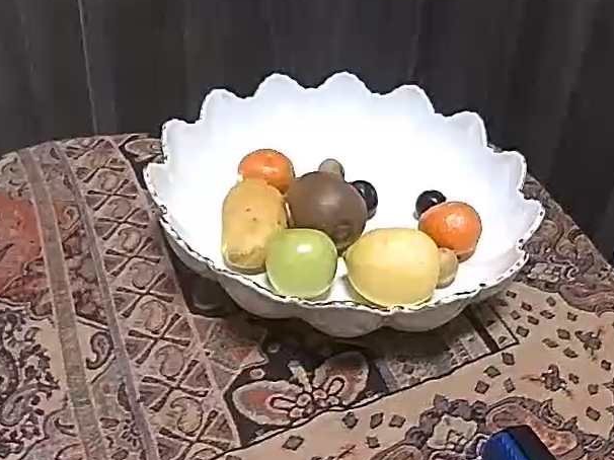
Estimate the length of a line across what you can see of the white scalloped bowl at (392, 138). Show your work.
Physical size: about 27.0 cm
Opposite edges: (164, 156), (522, 249)
Size in pixels = sqrt((522 - 164)^2 + (249 - 156)^2) = 370 px
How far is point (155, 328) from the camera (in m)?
0.409
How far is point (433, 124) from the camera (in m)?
0.509
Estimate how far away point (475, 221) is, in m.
0.427
